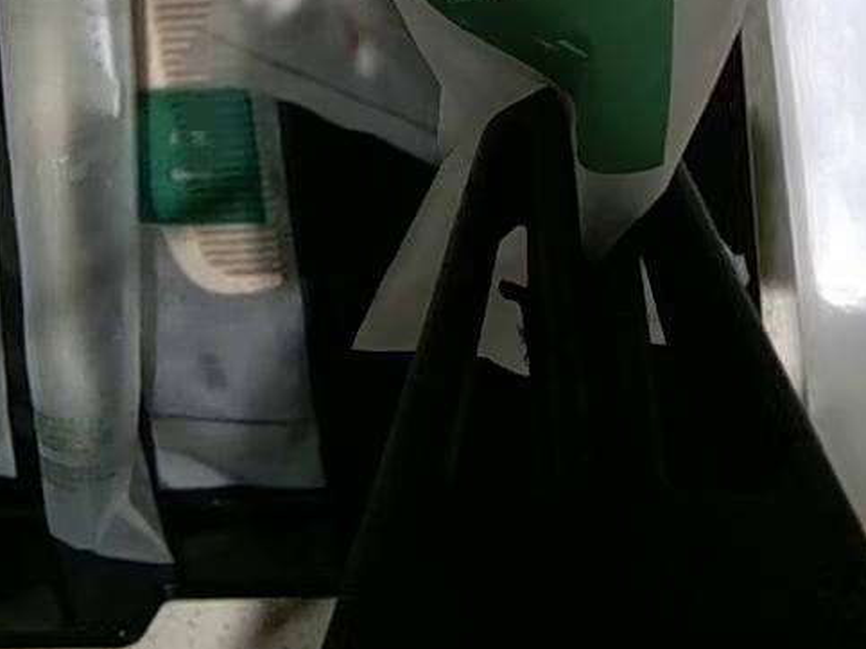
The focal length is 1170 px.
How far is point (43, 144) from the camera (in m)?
0.23
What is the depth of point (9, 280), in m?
0.25
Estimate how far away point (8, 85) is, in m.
0.23
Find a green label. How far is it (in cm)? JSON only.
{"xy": [198, 185], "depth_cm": 23.3}
